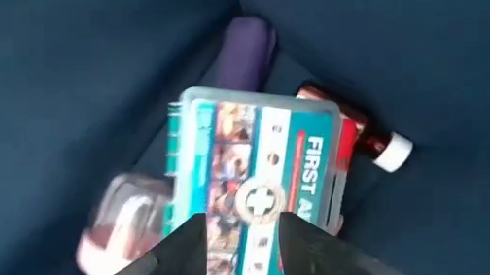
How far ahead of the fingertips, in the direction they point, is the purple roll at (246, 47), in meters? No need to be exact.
Approximately 0.19 meters

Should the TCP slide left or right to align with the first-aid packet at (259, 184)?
Right

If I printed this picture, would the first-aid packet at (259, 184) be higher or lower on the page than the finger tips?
Higher

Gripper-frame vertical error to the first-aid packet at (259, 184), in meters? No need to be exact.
Down by 0.03 meters

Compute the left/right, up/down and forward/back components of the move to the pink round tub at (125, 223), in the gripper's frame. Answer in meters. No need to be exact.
Left by 0.09 meters, then down by 0.08 meters, then forward by 0.14 meters

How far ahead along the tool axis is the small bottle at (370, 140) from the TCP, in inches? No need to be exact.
Approximately 6 inches

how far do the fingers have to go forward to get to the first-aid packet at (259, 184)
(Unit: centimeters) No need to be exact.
Approximately 11 centimeters

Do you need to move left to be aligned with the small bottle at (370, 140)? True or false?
False

